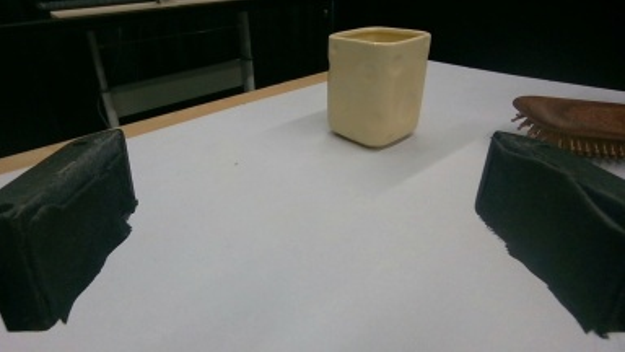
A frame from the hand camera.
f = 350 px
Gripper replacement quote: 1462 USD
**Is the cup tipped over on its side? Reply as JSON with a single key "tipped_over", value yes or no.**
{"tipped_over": "no"}

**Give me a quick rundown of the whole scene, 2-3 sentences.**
Two dark gripper fingers reach in from the left and right over a white-covered table. A squarish cup sits near the far side, with a brown bristle brush partly cut off at the right edge. The background is dark, with some grey metal framework at upper left.

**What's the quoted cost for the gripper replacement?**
The gripper replacement is quoted at 1462 USD.

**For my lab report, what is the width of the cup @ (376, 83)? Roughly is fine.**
~10cm

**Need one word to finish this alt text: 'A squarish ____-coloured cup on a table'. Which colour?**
Cream

